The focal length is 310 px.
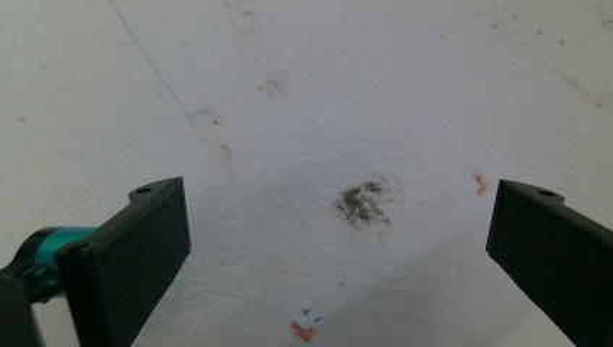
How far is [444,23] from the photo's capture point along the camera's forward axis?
0.610 ft

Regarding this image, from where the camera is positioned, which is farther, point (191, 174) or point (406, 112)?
point (406, 112)

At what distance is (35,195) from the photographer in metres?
0.125

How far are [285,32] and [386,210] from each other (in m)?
0.112

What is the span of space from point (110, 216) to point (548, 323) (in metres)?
0.174

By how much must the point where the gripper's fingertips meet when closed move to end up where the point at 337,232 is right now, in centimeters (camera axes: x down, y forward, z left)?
(1.6, 1.4, -0.3)

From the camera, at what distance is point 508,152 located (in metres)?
0.149

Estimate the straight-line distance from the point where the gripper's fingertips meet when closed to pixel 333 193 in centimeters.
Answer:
2.1

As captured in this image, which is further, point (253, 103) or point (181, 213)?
point (253, 103)

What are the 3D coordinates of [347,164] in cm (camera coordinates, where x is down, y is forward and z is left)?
(-0.4, 14.1, -1.8)

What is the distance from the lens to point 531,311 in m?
0.119

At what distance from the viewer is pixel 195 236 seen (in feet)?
0.403

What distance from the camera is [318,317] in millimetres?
113

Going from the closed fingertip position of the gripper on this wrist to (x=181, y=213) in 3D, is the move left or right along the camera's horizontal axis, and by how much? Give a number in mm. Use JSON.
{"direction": "left", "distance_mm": 46}

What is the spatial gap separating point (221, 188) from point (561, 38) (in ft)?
0.707

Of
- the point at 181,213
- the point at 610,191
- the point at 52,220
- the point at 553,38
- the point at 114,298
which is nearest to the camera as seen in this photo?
the point at 114,298

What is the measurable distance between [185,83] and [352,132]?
0.085 meters

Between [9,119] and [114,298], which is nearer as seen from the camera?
[114,298]

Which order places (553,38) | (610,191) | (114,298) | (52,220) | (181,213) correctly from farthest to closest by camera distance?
(553,38) → (610,191) → (52,220) → (181,213) → (114,298)

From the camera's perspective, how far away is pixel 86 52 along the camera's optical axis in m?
0.158

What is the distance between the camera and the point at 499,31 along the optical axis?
18.6cm

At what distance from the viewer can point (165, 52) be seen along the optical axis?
16.2cm

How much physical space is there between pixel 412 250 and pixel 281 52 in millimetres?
118

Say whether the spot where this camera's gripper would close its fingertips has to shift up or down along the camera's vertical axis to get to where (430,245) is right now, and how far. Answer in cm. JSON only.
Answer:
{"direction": "down", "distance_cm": 2.2}

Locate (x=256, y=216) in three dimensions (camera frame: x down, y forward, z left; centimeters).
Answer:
(1.7, 12.8, 2.0)

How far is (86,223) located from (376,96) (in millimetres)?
140

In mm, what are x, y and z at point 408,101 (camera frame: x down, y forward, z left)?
(-36, 158, -51)
